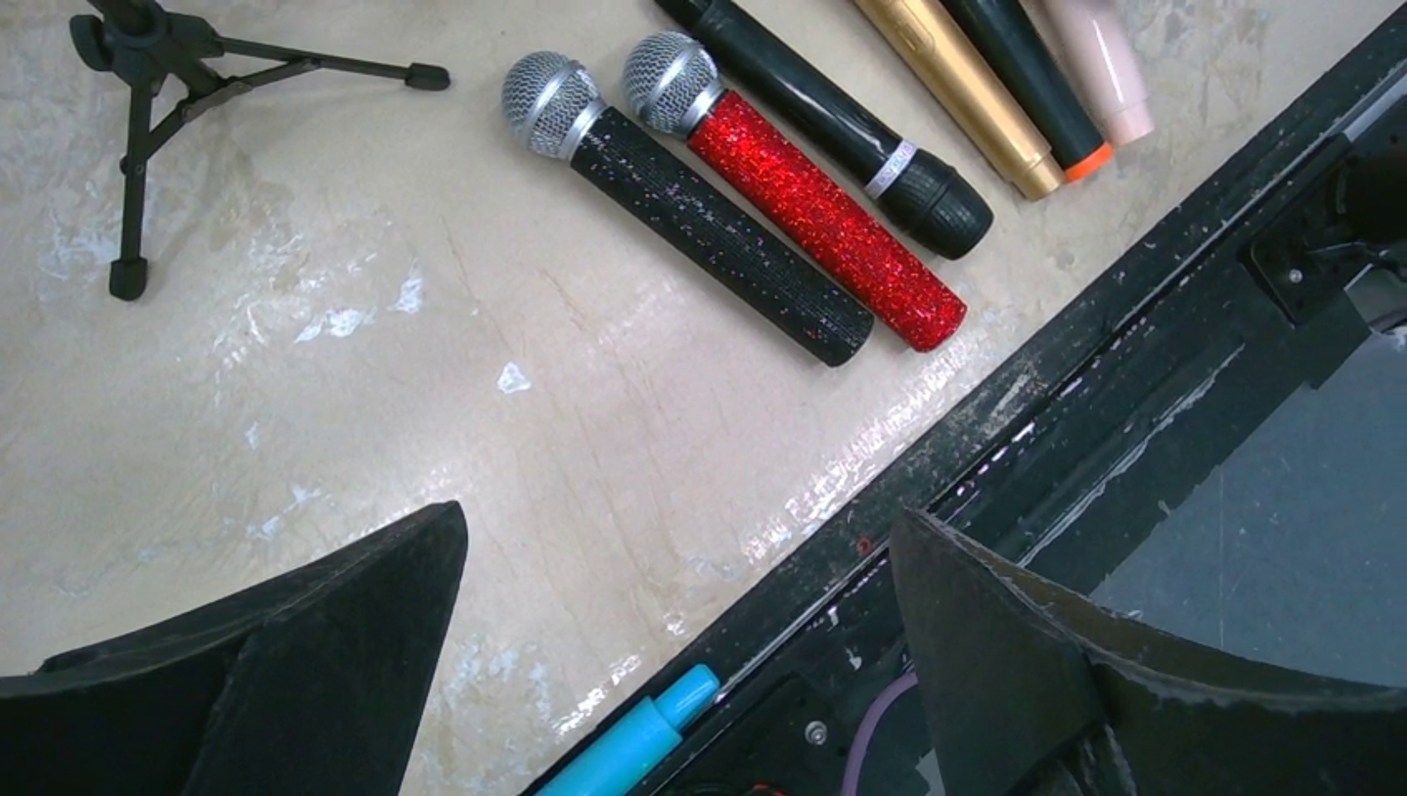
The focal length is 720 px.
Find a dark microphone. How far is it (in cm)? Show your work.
Location: (559, 115)
Edge pixels: (511, 69), (849, 358)
Size in the image = √((849 - 511)² + (358 - 69)²) = 445 px
True size ≈ 23.0 cm
Depth = focal length × true size / size in the image = 720 × 23.0 / 445 = 37.2 cm
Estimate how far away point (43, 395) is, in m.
0.348
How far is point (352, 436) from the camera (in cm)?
37.7
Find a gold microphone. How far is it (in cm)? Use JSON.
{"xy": [949, 67], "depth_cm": 41.8}
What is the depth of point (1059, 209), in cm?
46.4
